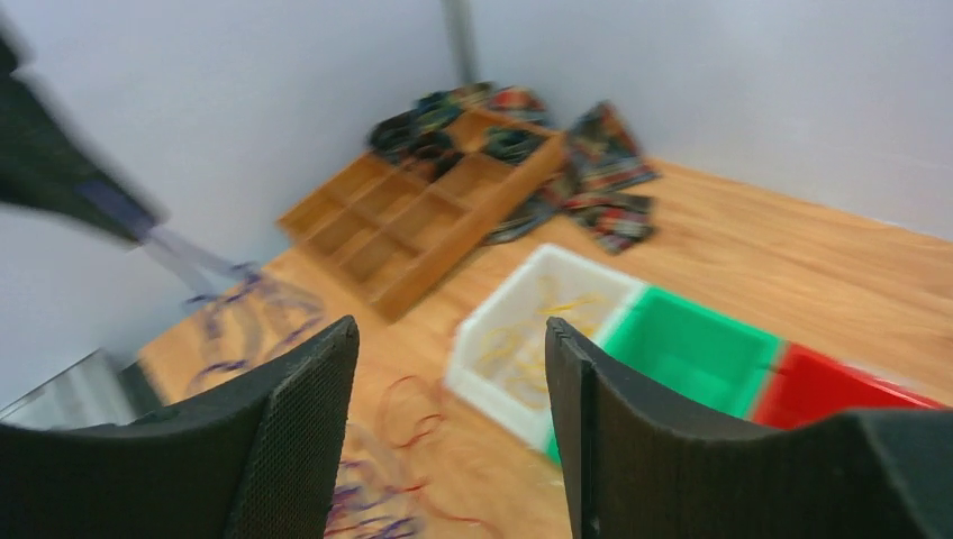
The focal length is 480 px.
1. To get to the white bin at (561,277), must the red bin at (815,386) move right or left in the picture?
Left.
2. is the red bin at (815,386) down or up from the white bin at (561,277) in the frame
Down.
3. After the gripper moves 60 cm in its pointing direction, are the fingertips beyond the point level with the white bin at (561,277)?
Yes.
